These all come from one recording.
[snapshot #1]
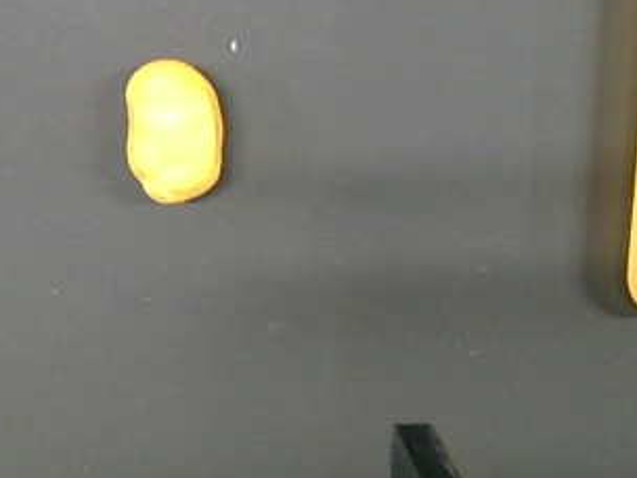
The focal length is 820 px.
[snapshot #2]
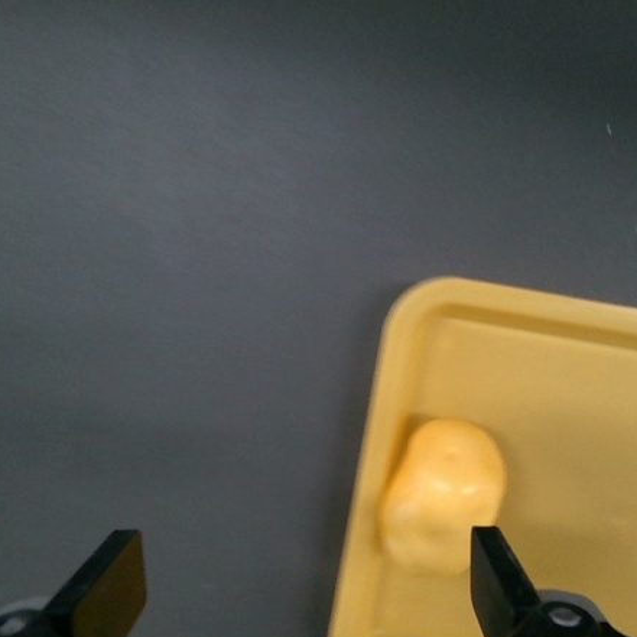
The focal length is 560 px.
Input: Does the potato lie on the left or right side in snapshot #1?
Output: Left.
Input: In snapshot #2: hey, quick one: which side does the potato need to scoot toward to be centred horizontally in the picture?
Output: Left.
